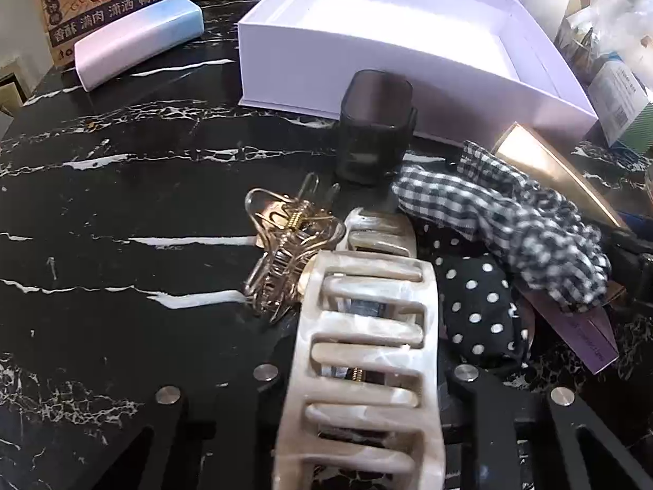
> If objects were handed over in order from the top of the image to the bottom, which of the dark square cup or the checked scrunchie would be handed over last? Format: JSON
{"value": "the checked scrunchie"}
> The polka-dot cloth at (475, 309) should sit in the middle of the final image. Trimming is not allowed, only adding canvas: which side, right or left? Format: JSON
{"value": "right"}
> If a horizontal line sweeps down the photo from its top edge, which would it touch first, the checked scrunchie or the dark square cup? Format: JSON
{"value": "the dark square cup"}
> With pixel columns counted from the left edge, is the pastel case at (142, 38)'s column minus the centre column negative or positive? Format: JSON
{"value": "negative"}
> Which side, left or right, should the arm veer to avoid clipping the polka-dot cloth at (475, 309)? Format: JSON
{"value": "left"}
